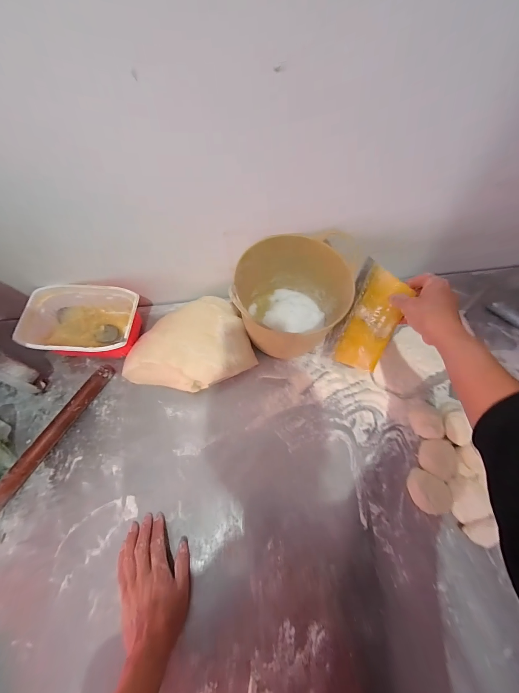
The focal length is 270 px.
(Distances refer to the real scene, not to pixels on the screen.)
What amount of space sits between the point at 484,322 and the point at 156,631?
31.86 inches

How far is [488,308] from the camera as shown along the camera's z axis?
0.609 m

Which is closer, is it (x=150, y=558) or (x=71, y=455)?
(x=150, y=558)

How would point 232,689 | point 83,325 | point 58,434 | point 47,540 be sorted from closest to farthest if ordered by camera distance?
point 232,689 → point 47,540 → point 58,434 → point 83,325

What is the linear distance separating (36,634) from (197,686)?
0.778ft

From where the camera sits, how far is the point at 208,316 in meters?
0.527

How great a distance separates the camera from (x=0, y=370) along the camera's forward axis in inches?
17.65

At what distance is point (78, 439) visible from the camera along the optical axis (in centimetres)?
49.0

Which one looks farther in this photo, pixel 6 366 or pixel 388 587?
pixel 6 366

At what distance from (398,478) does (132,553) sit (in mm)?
443

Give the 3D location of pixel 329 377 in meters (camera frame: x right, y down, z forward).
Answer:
(0.142, 0.064, 0.548)

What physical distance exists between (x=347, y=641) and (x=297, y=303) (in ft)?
1.841

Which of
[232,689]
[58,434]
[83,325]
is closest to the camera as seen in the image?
[232,689]

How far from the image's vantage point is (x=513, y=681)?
35.5cm

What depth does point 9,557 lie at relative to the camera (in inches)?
16.07

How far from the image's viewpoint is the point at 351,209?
1.954 ft

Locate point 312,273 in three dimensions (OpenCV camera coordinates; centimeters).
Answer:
(10.8, -14.8, 55.0)

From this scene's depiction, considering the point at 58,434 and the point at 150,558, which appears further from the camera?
the point at 58,434

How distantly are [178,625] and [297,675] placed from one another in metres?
0.176

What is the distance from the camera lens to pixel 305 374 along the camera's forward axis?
55.2 cm

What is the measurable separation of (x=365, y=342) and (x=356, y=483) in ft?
0.797

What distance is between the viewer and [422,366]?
0.544 metres

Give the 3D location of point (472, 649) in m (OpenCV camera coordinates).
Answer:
(0.298, 0.423, 0.378)
